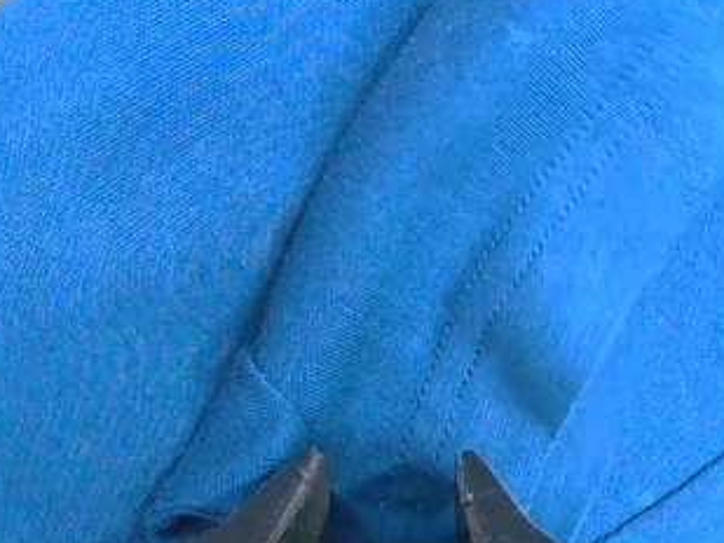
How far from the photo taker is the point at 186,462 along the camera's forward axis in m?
0.131

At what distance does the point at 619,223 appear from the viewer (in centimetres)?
14.6

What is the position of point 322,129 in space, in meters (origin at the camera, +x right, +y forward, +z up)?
(-0.006, 0.146, 0.022)

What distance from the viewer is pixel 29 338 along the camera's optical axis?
127mm

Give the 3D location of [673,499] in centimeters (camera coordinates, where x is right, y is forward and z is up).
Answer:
(5.8, 16.4, -4.2)

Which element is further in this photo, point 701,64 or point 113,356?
point 701,64

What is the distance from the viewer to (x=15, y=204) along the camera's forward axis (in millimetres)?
128

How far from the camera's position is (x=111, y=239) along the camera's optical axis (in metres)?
0.131

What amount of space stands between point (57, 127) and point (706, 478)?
12.8 centimetres

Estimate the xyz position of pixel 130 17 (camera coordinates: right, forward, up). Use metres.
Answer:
(-0.033, 0.138, 0.036)

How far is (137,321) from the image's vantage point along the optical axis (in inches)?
5.17

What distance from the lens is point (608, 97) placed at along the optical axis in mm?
144

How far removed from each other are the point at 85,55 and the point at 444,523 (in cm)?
8.6

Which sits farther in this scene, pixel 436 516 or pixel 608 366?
pixel 608 366

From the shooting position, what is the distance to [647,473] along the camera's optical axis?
0.163 m

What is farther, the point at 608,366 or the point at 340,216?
the point at 608,366

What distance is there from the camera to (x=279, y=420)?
132 millimetres

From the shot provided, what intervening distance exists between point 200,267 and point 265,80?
0.031m

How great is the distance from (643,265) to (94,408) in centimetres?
9.0

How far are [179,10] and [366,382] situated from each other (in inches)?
2.43

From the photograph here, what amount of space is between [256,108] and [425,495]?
0.064m
